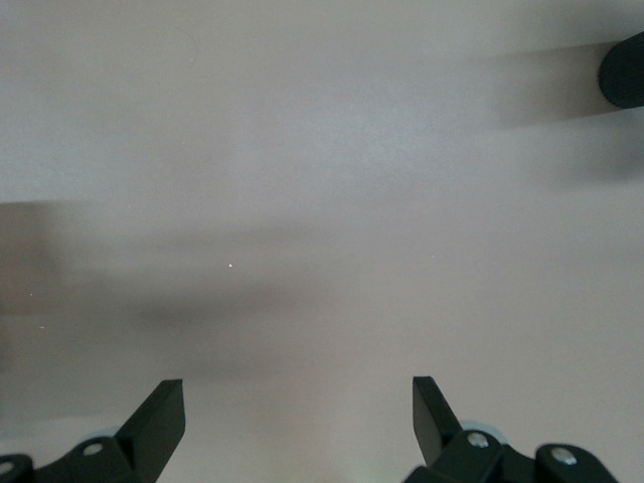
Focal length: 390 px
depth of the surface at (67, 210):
577 mm
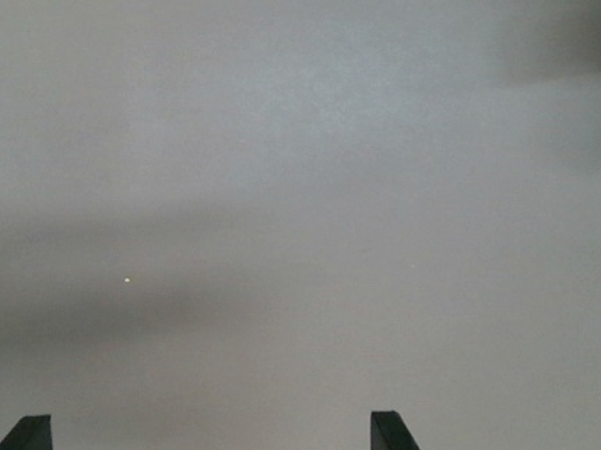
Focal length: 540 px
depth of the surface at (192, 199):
568 mm
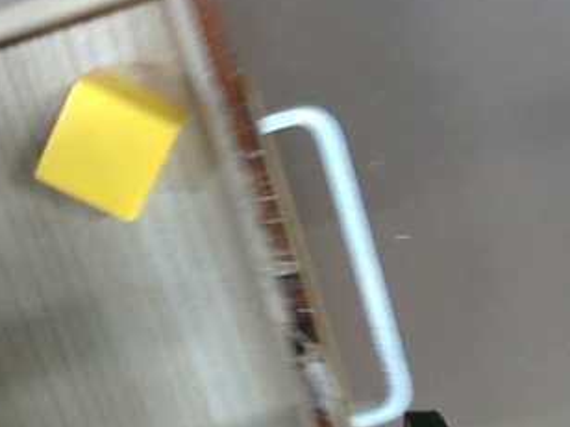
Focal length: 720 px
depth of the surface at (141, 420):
376 mm
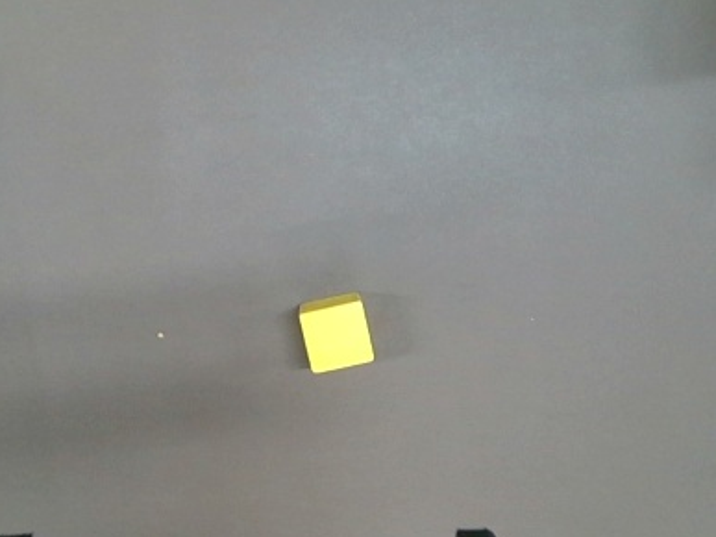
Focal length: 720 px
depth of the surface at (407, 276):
597 mm
